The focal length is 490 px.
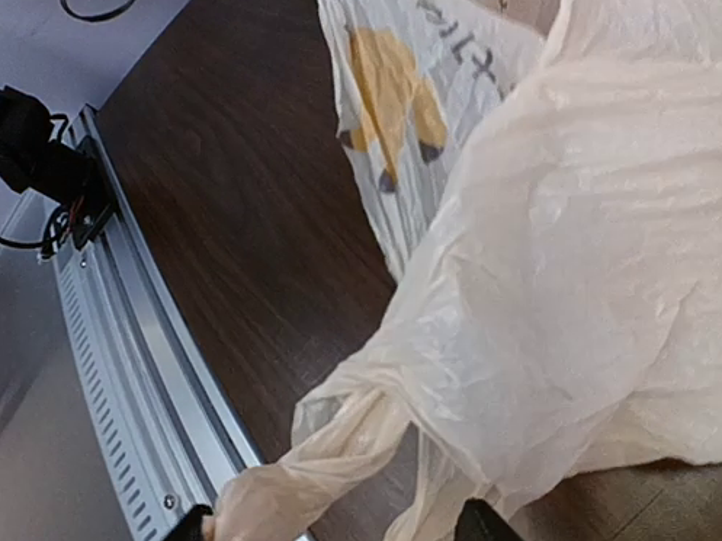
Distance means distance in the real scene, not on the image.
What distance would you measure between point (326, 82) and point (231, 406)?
0.241 metres

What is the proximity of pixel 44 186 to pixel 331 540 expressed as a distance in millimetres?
463

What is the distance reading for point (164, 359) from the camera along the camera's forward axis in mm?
331

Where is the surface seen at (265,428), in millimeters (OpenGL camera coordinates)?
(-54, -90, -268)

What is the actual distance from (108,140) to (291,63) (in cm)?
29.0

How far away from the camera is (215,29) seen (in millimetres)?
496

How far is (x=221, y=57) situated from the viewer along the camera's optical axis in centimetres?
45.9

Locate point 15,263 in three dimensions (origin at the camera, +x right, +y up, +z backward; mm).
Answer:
(-480, 8, -569)

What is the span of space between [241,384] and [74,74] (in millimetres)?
570

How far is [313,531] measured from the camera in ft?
0.753

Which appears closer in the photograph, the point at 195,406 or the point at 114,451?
the point at 195,406

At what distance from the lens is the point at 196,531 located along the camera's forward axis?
78mm

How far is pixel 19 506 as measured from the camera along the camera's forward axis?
373 mm

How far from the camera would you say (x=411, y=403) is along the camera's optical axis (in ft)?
0.334

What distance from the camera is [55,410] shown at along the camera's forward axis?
0.387m

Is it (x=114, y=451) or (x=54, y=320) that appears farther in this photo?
(x=54, y=320)

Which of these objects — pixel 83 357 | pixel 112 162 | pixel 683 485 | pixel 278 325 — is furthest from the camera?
pixel 112 162

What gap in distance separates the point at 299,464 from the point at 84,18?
27.44 inches

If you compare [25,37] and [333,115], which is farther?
[25,37]

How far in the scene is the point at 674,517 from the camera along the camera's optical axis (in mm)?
154

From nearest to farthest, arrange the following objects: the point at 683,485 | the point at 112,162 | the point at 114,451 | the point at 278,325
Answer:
the point at 683,485 < the point at 278,325 < the point at 114,451 < the point at 112,162

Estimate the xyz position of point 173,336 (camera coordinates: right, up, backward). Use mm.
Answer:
(-135, -48, -336)

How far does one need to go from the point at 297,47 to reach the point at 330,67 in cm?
6.0
